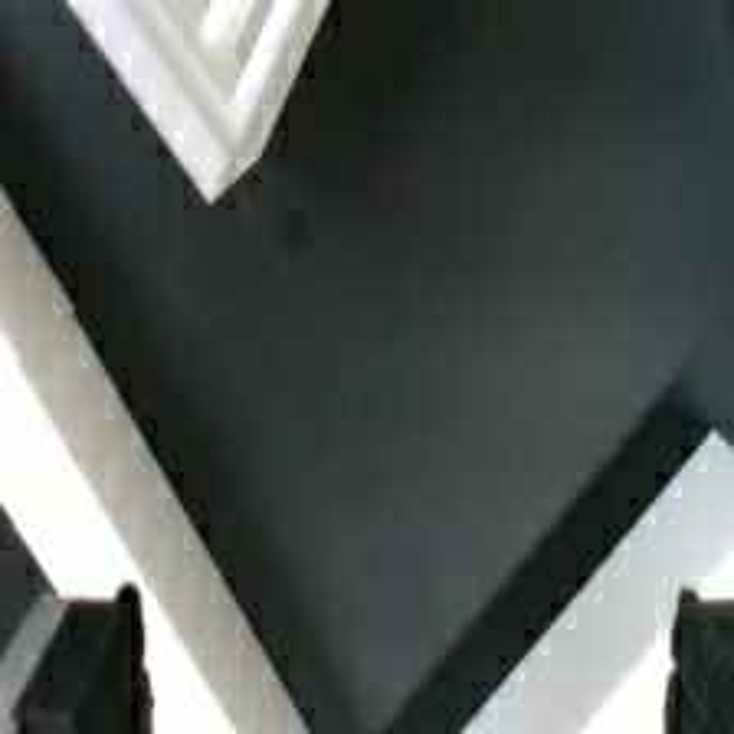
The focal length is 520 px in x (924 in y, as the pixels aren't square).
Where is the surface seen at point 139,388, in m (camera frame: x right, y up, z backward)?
(-0.074, -0.005, -0.166)

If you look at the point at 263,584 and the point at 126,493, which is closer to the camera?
the point at 126,493

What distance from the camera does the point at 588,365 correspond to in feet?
0.568

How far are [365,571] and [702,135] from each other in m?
0.135

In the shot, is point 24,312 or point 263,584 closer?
point 24,312

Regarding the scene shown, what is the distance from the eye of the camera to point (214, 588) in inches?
6.75

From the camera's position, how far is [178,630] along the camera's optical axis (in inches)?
5.94

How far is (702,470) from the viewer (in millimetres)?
176

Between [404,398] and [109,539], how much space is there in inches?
3.55

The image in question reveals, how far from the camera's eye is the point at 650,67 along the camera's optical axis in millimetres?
159

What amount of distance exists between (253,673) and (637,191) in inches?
6.01

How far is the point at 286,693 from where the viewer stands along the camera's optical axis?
186 mm

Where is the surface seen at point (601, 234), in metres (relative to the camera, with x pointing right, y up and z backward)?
(0.073, 0.023, -0.166)

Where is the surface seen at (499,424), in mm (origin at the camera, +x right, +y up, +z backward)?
(43, -12, -175)

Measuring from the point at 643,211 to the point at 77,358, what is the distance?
176 mm

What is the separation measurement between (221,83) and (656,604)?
6.07 inches

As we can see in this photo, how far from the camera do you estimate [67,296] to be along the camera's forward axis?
160mm

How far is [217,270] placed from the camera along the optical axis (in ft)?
0.529

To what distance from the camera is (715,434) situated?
0.180 meters

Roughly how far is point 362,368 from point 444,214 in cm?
3.8
